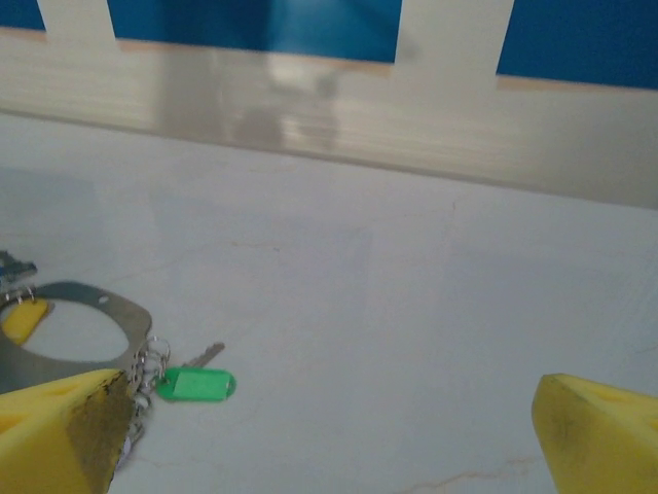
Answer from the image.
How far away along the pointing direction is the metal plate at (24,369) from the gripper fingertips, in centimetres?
12.4 cm.
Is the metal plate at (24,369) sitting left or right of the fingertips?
Left.
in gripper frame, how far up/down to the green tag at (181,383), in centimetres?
Down 11.7 cm.
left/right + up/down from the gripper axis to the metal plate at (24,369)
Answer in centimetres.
Left 19.8 cm and down 11.4 cm.
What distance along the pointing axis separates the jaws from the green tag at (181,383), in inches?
4.6 in.
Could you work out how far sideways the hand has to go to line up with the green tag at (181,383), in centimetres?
Left 9.4 cm.
